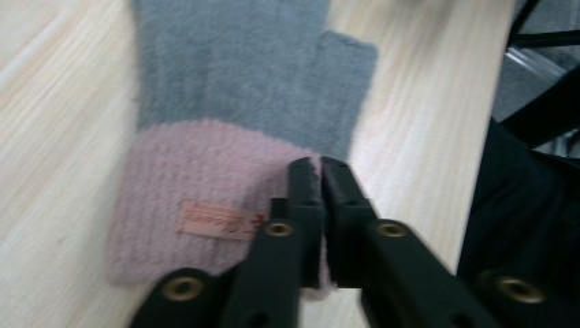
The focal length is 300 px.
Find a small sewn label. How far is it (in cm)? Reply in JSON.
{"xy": [211, 220], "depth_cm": 10.9}
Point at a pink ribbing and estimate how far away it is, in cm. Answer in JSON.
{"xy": [219, 198], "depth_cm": 11.3}
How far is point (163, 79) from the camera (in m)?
0.125
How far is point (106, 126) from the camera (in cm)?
13.0
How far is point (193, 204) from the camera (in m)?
0.109
